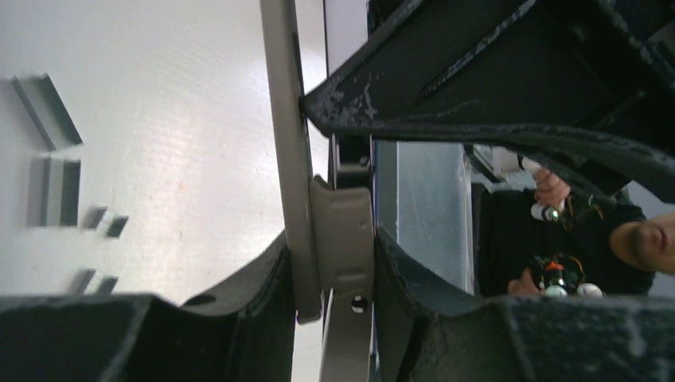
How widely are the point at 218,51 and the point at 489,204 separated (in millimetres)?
1053

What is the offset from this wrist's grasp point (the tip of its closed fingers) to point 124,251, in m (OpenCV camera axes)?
(-0.120, 0.015, 0.043)

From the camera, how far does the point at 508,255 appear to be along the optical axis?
1.012 m

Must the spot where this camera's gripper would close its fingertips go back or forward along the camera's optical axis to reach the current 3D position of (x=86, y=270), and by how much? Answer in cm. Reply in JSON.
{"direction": "forward", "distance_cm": 2.7}

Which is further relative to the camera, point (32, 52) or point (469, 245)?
point (469, 245)

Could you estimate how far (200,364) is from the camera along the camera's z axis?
0.165 feet

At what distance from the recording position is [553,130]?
9.7 centimetres

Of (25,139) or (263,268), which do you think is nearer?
(263,268)

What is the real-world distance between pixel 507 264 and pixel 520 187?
28.0 cm

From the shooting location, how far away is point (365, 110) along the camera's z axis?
107mm

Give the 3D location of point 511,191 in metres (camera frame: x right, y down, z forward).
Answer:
(0.555, -0.008, 1.111)

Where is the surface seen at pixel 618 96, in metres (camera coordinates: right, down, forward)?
(0.076, -0.027, 0.093)

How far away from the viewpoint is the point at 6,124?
6.10 inches

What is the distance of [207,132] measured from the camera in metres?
0.243

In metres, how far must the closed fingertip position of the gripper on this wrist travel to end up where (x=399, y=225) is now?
0.359

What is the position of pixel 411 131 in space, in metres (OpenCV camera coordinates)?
(0.022, -0.019, 0.106)

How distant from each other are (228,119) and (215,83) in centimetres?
2.8

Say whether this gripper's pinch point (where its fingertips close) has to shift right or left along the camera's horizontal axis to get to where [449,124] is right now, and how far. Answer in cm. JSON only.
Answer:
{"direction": "right", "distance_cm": 3.5}

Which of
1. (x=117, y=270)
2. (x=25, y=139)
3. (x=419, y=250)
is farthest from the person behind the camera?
(x=419, y=250)

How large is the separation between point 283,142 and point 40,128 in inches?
5.54

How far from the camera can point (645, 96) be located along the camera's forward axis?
89 mm

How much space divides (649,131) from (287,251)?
10.9 centimetres

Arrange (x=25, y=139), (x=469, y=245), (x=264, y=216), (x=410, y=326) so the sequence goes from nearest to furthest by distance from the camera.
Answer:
(x=410, y=326)
(x=25, y=139)
(x=264, y=216)
(x=469, y=245)

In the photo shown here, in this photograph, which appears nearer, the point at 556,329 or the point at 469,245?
the point at 556,329

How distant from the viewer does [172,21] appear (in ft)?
0.740

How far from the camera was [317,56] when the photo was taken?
36.2 centimetres

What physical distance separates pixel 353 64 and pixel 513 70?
0.046 metres
